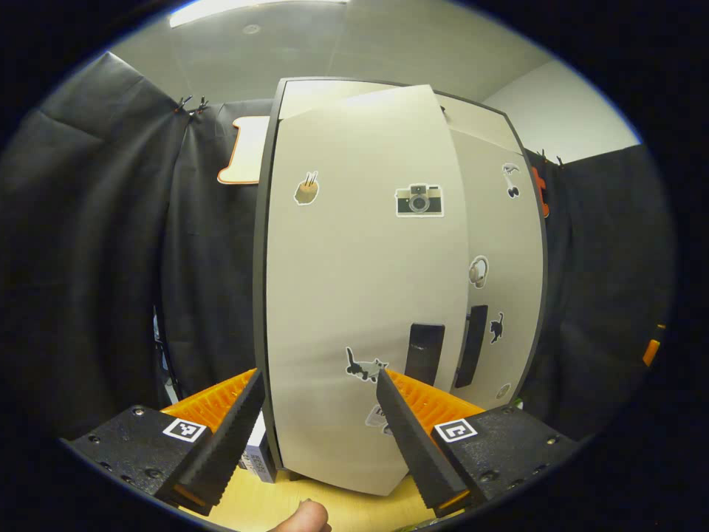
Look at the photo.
**Question:** From where the camera sits, does the spot at pixel 469,355 lie nearer than the spot at pixel 199,140? (Y/N)
**Answer:** Y

**Question:** What's the depth to the spot at pixel 233,420, in m?
**Answer:** Around 0.072 m

**Question:** Is the spot at pixel 475,262 at a shallower depth than the spot at pixel 239,248? (Y/N)
**Answer:** Y

**Question:** the depth at the spot at pixel 145,403, in m?
**Answer:** Around 0.365 m

**Question:** Need depth of the spot at pixel 182,202 from the camera. I need it in m.
**Answer:** Around 0.572 m

